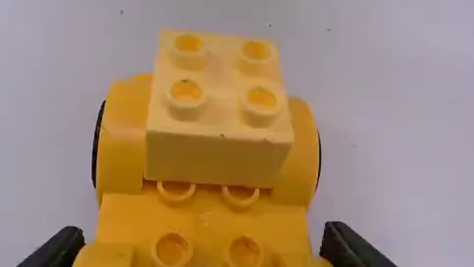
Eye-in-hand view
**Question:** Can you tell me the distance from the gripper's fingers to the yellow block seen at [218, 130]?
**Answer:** Approximately 1.2in.

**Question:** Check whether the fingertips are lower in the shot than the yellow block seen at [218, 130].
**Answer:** Yes.

